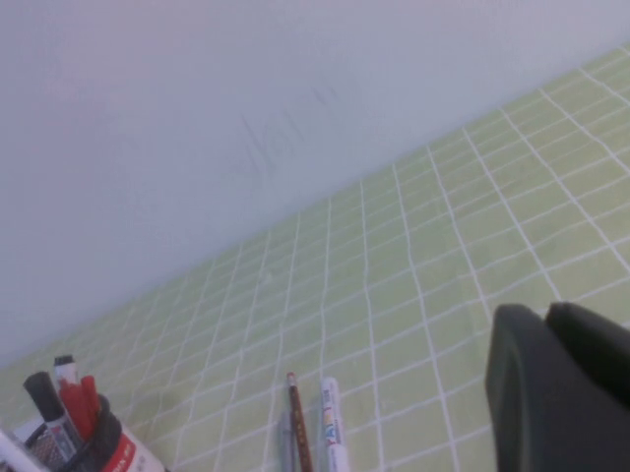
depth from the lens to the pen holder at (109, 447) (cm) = 41.3
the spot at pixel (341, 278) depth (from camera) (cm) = 60.3
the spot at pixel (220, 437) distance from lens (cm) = 49.9
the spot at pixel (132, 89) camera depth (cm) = 76.1
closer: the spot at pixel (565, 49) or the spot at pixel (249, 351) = spot at pixel (249, 351)
